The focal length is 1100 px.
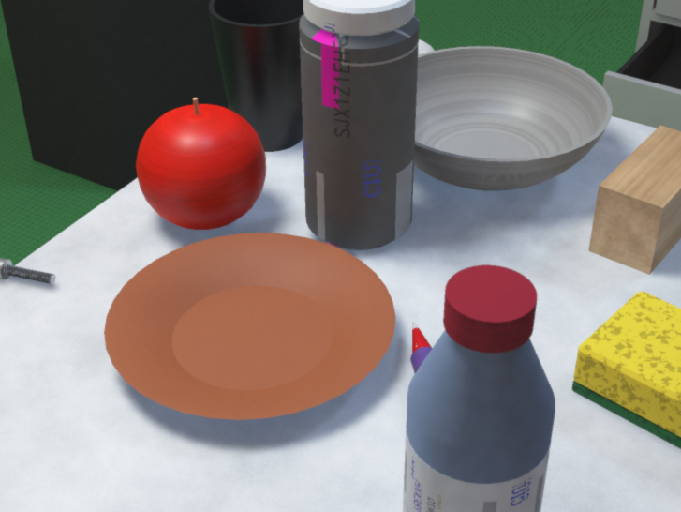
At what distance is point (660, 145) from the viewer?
25.32 inches

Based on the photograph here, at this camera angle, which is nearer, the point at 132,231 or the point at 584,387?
the point at 584,387

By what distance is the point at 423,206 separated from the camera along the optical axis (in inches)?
26.57

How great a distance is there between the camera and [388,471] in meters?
0.501

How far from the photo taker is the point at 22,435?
0.522 metres

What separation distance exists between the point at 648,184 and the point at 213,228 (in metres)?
0.250

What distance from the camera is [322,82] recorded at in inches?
22.62

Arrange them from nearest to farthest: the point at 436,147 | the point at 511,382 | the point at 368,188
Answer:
1. the point at 511,382
2. the point at 368,188
3. the point at 436,147

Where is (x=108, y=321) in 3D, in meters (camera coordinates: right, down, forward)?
(-0.119, 0.033, 0.563)

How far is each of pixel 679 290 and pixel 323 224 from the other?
7.98 inches

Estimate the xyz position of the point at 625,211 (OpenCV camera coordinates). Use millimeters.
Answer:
(158, -25, 607)

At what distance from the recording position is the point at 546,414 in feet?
1.223

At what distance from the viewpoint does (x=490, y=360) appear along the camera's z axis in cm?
35.7

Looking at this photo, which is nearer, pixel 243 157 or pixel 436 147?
pixel 243 157

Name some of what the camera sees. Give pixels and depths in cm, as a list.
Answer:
- bolt (8, 270): 61.4 cm
- plate (249, 325): 57.9 cm
- cup (261, 58): 67.9 cm
- bottle (479, 414): 36.2 cm

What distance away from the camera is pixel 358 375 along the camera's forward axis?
0.529 meters

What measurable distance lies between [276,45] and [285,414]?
0.861 ft

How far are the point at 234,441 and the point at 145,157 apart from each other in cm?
18.9
